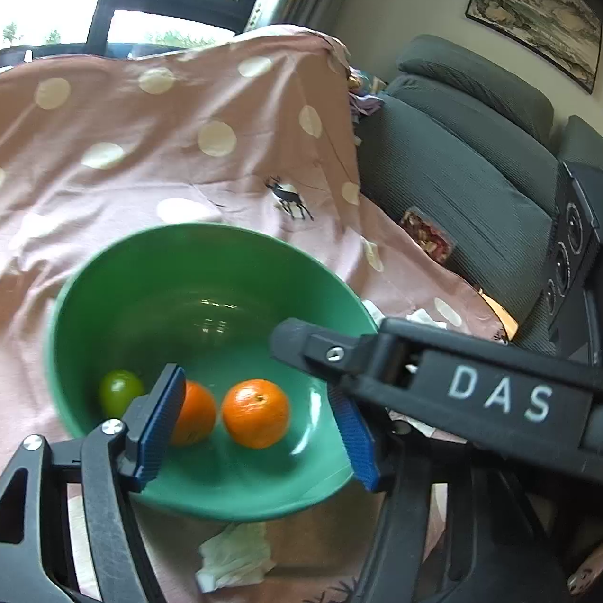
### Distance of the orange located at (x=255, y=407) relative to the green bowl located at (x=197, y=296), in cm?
They're about 11.0cm apart.

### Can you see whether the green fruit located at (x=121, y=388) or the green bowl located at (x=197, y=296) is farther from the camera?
The green bowl.

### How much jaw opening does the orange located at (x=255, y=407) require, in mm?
About 42mm, judging by the image.

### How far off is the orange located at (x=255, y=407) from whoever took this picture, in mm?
I'd estimate 165mm.

